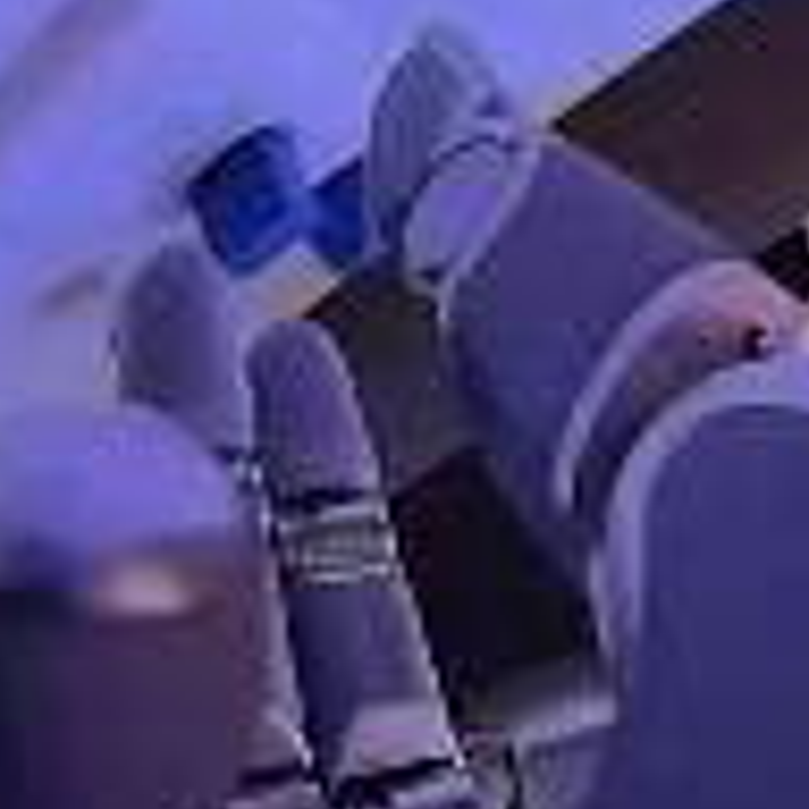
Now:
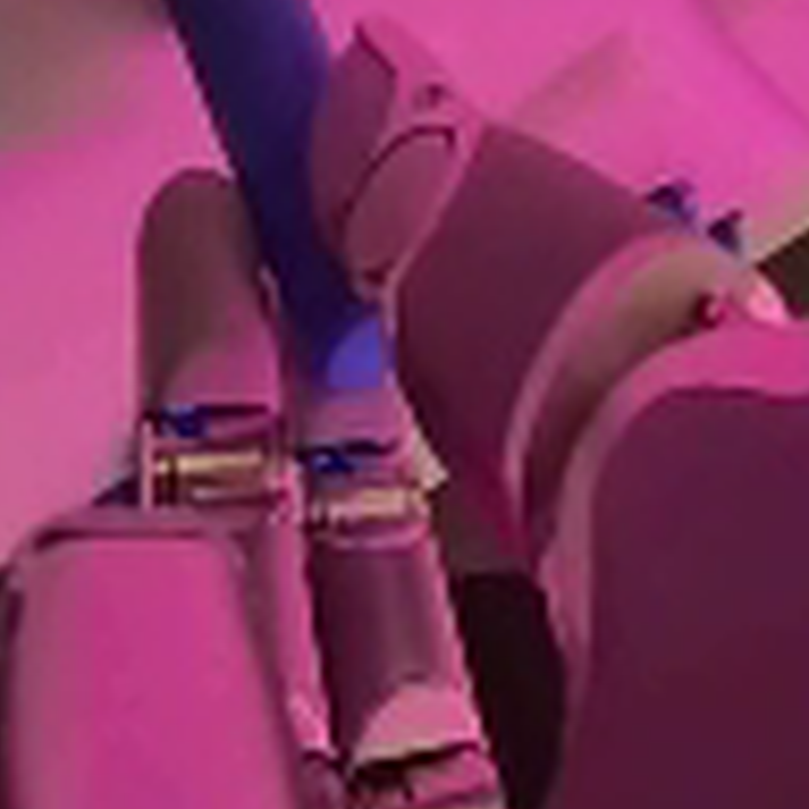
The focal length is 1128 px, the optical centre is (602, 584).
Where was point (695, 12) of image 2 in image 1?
out of view
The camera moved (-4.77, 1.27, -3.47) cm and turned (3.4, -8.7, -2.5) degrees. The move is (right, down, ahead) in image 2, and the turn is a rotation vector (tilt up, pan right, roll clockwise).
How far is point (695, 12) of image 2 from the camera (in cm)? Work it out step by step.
Same point in image 1: out of view, so can't triangulate
Depth ≈ 20.3 cm
